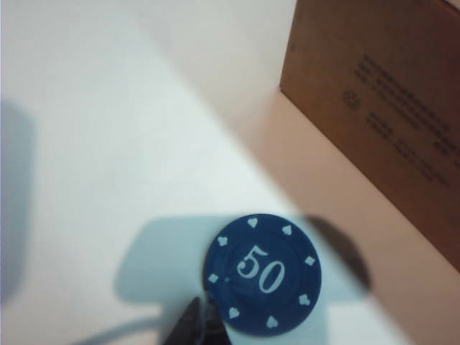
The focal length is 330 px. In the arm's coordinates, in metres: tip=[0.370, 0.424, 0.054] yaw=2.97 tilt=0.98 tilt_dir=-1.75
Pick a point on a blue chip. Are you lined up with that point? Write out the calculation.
Blue chip: at (262, 273)
Spot straight below the gripper: (206, 300)
Error right in the image: about 0.018 m
Error up in the image: about 0.008 m
Image right, in the arm's axes = (cos(yaw), sin(yaw)) = (cos(2.97), sin(2.97)) = (-0.985, 0.171)
Image up, in the arm's axes = (-sin(yaw), cos(yaw)) = (-0.171, -0.985)
Move = error right * image right + error up * image up = 0.018 * (-0.985, 0.171) + 0.008 * (-0.171, -0.985) = (-0.019, -0.005) m
Goal = tip + move = (0.370, 0.424) + (-0.019, -0.005) = (0.351, 0.419) m
Distance to move = sqrt((-0.019)^2 + (-0.005)^2) = 0.01965 m
Lined up (within 0.02 m)? 0.01965 < 0.02, so yes
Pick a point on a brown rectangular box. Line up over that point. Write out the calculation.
Brown rectangular box: at (381, 108)
Spot straight below the gripper: (206, 300)
Error right in the image: about 0.051 m
Error up in the image: about 0.051 m
Image right, in the arm's axes = (cos(yaw), sin(yaw)) = (cos(2.97), sin(2.97)) = (-0.985, 0.171)
Image up, in the arm's axes = (-sin(yaw), cos(yaw)) = (-0.171, -0.985)
Move = error right * image right + error up * image up = 0.051 * (-0.985, 0.171) + 0.051 * (-0.171, -0.985) = (-0.059, -0.042) m
Goal = tip + move = (0.370, 0.424) + (-0.059, -0.042) = (0.311, 0.382) m
Distance to move = sqrt((-0.059)^2 + (-0.042)^2) = 0.072 m
Already lined up (within 0.02 m)? 0.072 >= 0.02, so no
